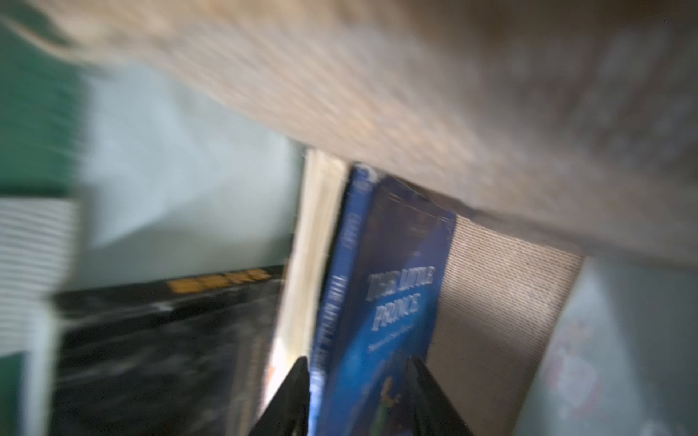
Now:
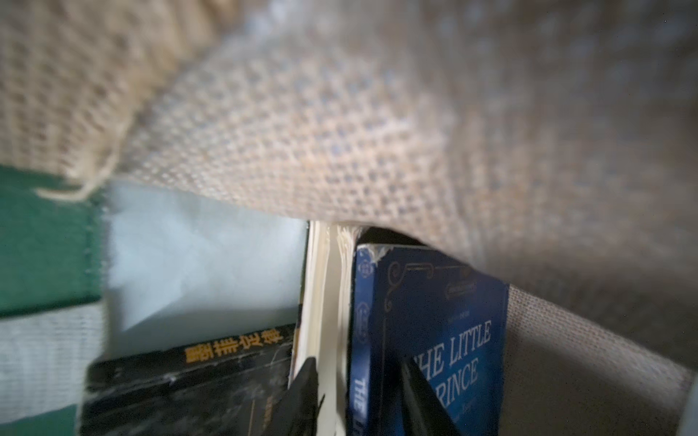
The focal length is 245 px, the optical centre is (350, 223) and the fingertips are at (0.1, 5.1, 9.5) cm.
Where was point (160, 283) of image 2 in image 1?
[142, 191]
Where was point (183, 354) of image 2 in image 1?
[167, 286]
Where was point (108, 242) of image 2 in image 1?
[87, 117]
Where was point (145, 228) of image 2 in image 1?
[133, 112]
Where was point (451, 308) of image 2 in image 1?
[408, 244]
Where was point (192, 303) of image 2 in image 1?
[174, 227]
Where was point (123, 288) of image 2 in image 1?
[98, 187]
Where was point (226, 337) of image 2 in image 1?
[209, 273]
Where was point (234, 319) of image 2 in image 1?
[219, 252]
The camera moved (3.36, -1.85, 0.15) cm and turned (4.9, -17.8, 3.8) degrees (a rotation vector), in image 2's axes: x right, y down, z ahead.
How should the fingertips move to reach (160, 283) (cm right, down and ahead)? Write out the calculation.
Same point in image 1: (142, 191)
Lens distortion: small
Corrected for the turn = (142, 191) rotated by (-4.9, 17.8, -3.8) degrees = (248, 225)
Parallax in x = 248 − 160 = 88 px
Pixels from centre = 248 − 350 = -102 px
Depth = (focal length × move right − pixels from centre × move ahead) / parallax = (245 × 3.36 − (-102) × 0.15) / 88 = (823.2 − (-15.3)) / 88 = 838.5 / 88 = 9.5 cm
Right of the camera = (x − centre x) × depth / focal length = (160 − 350) × 9.5 / 245 = -7.4 cm
Down from the camera = (y − centre y) × depth / focal length = (283 − 223) × 9.5 / 245 = 2.3 cm
From the fingertips = (right, down, depth) − fingertips = (-7.4, 2.3, 9.5) − (0.1, 5.1, 9.5) = (-7.5, -2.8, 0.0) cm
Between the fingers? no
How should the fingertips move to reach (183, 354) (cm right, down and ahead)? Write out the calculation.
Same point in image 1: (167, 286)
Lens distortion: small
Corrected for the turn = (167, 286) rotated by (-4.9, 17.8, -3.8) degrees = (267, 306)
Parallax in x = 267 − 183 = 84 px
Pixels from centre = 267 − 350 = -83 px
Depth = (focal length × move right − pixels from centre × move ahead) / parallax = (245 × 3.36 − (-83) × 0.15) / 84 = (823.2 − (-12.45)) / 84 = 835.65 / 84 = 9.9 cm
Right of the camera ≈ -6.8 cm
Down from the camera ≈ 5.0 cm
From the fingertips = (right, down, depth) − fingertips = (-6.8, 5.0, 9.9) − (0.1, 5.1, 9.5) = (-6.9, -0.1, 0.4) cm
Between the fingers? no
